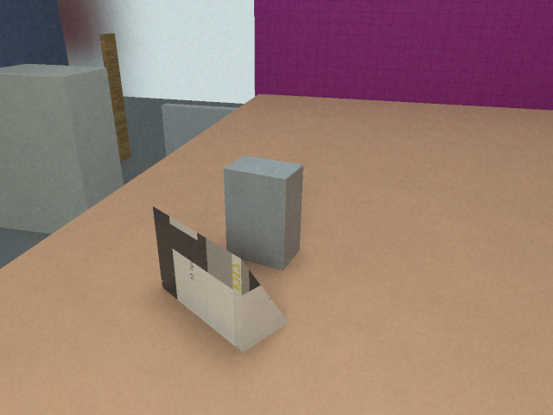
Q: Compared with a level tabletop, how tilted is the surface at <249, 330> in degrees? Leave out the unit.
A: 90
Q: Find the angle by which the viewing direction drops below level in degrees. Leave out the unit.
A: 25
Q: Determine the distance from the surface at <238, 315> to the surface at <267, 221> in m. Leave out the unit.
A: 0.105
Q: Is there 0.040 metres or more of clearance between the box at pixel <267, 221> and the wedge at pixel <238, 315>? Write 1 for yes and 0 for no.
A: 0
